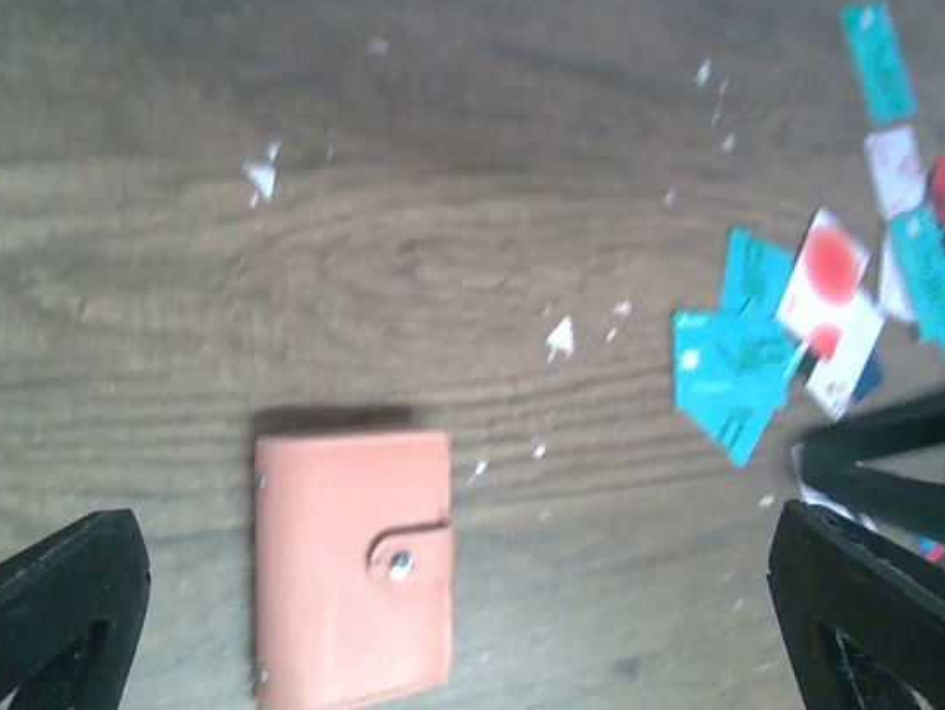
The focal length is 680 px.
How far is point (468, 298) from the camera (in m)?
0.326
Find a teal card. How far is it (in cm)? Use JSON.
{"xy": [930, 267], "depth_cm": 48.4}
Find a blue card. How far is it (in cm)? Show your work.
Pixel: (869, 26)
Edge pixels: (861, 4), (896, 120)
Span in the image = sqrt((896 - 861)**2 + (120 - 4)**2) = 121 px
Physical span ~ 8.9 cm
Depth = focal length * physical span / span in the image = 680 * 8.9 / 121 = 50.0 cm
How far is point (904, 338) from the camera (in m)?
0.465
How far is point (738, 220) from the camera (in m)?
0.410
